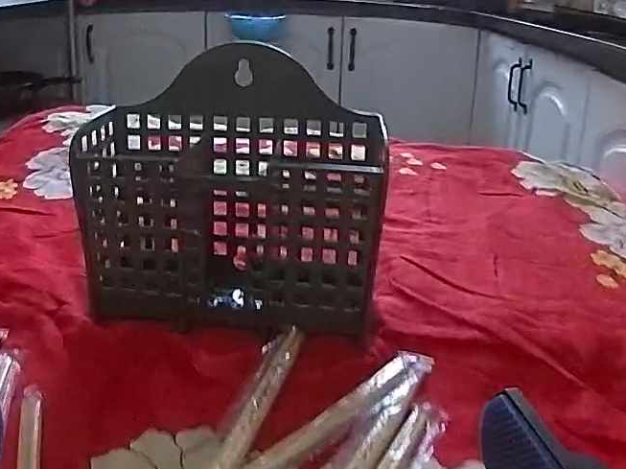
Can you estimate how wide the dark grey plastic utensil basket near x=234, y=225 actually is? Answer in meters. 0.175 m wide.
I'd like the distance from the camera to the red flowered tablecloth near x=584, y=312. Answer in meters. The camera is 0.332 m from the red flowered tablecloth near x=584, y=312.
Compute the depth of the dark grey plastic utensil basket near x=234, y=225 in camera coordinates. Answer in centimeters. The depth is 33.0 cm.
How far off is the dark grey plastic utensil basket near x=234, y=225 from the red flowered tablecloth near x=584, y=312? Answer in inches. I get 9.1 in.
